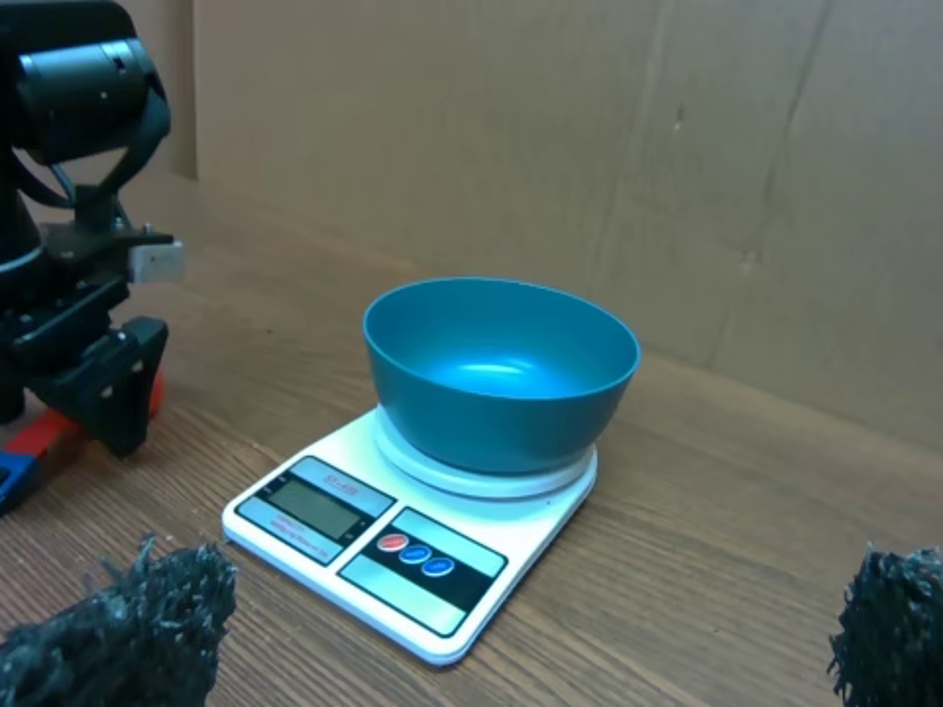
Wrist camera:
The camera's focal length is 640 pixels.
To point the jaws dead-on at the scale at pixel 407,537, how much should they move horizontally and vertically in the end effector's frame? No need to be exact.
3 in left and 6 in down.
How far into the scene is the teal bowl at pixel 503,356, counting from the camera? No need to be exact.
18 in.
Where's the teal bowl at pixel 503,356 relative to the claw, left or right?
Left.
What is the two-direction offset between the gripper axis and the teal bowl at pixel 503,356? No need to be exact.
1 in left and 5 in down.
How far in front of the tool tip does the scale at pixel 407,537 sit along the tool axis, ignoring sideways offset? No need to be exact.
8 in.
